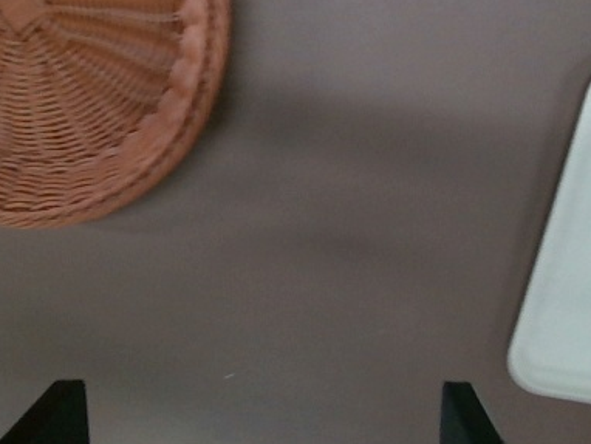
Operator: Tell me how far into the scene the basket at (17, 20) sits, measured from the camera. Report lengths in inches.
Robot: around 16 inches
Operator: How far from the spot at (260, 296) is the basket at (17, 20), in inches?
Robot: around 10 inches
Operator: Depth to the spot at (345, 232), please. Report lengths in inches.
Robot: around 18 inches
